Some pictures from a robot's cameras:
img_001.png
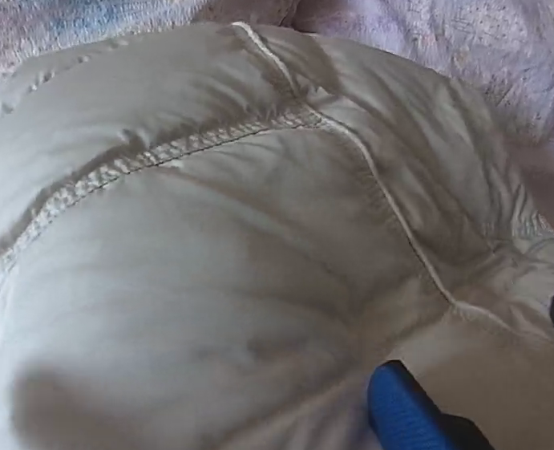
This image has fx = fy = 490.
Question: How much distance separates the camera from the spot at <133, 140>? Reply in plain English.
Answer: 14.0 centimeters from the camera.

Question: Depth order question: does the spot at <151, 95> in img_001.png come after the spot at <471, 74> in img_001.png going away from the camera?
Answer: nope

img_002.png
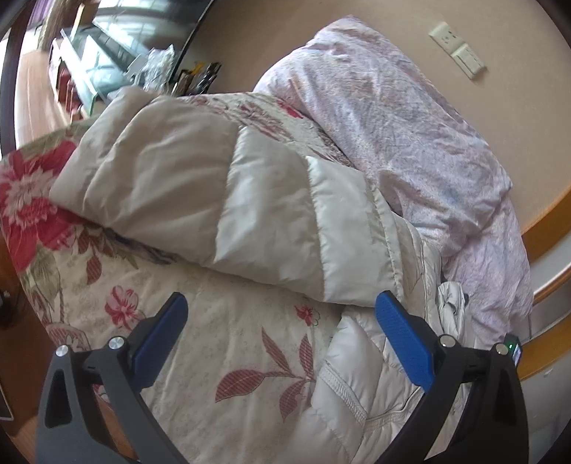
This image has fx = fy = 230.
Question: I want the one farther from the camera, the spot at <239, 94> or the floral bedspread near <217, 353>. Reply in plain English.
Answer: That would be the spot at <239, 94>.

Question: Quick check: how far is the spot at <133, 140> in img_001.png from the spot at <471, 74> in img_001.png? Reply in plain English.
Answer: Around 30.5 centimeters.

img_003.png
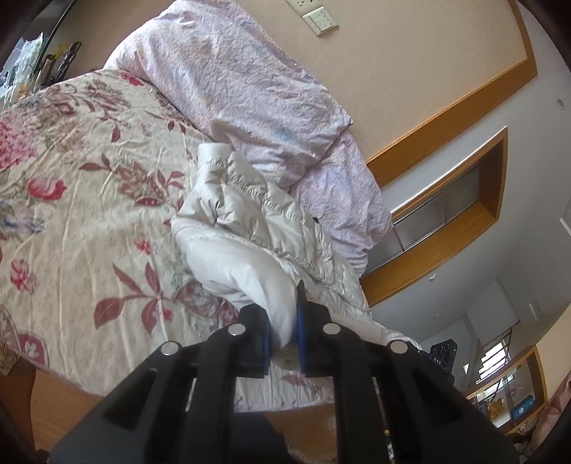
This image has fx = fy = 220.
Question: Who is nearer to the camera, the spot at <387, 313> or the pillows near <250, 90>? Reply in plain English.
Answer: It's the pillows near <250, 90>.

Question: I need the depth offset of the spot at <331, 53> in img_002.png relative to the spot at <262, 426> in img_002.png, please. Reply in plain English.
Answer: Approximately 30.7 centimeters.

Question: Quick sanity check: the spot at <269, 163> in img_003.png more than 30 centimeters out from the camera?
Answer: yep

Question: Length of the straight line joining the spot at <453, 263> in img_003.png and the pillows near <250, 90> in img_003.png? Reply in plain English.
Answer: Somewhere around 221.1 centimeters.

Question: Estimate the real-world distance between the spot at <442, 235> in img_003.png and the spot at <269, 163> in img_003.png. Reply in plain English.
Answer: Around 187.7 centimeters.

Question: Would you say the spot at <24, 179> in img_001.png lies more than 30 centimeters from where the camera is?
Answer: nope

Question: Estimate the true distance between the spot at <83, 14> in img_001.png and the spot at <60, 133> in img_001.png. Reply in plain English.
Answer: That's roughly 15.6 centimeters.

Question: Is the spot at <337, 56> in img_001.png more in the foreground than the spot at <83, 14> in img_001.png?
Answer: yep

